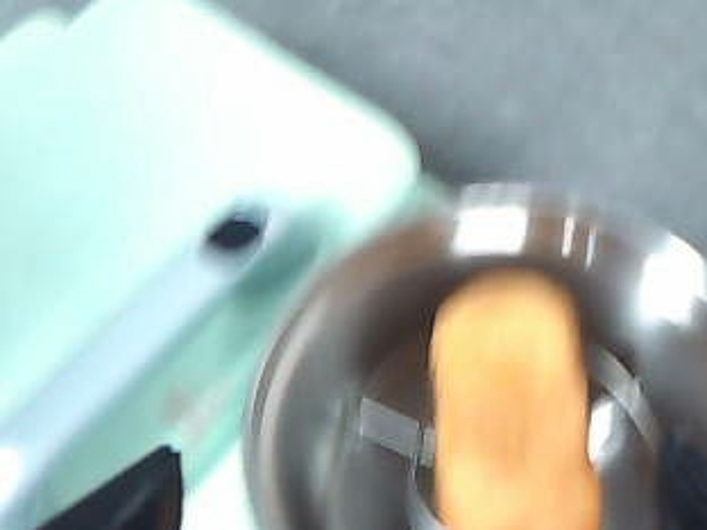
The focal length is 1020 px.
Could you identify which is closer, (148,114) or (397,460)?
(397,460)

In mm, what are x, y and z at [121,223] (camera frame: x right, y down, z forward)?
(-84, -15, 376)

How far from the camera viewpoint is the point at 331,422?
32.6cm

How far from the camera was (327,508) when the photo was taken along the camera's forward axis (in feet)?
1.03

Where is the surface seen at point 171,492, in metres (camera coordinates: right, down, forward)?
(-0.021, 0.026, 0.120)

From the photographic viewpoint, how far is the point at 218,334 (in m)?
0.35

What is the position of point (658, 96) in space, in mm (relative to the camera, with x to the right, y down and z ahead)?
(152, -85, 500)

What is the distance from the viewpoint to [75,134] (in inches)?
15.57

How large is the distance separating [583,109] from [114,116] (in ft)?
0.75

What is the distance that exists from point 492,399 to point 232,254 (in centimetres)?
9.6

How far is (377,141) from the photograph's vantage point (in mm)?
389

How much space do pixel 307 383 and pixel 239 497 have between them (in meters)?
0.07

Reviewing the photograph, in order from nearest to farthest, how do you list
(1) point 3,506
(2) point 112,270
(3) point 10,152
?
(1) point 3,506 < (2) point 112,270 < (3) point 10,152

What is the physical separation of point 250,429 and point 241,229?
0.236 feet

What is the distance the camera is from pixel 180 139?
0.39 m

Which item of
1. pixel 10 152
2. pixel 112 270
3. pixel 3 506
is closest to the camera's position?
pixel 3 506

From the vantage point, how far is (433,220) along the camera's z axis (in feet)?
1.01

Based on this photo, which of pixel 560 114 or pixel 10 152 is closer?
pixel 10 152

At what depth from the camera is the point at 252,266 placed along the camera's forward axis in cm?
32.9

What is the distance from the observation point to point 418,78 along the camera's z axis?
511 mm

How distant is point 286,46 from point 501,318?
265mm

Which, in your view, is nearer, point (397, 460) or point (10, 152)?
point (397, 460)

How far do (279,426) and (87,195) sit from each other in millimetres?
133
